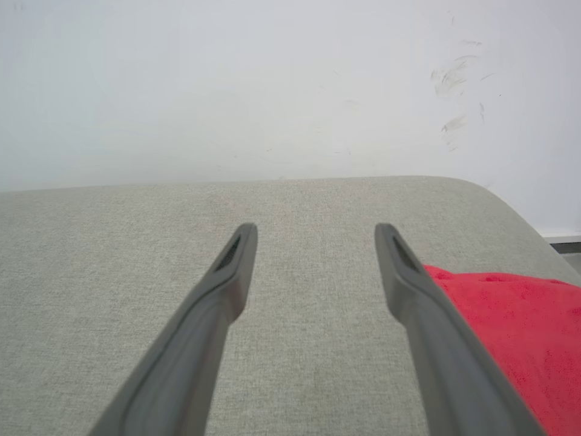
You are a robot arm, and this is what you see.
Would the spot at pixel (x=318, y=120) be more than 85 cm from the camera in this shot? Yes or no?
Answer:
no
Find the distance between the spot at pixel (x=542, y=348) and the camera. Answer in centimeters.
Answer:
That's 17.6 cm.
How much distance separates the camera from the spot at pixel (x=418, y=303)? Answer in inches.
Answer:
Close to 2.9 in.
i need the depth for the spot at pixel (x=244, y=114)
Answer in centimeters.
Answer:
Looks like 56.6 cm.
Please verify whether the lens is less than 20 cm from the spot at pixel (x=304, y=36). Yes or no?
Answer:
no
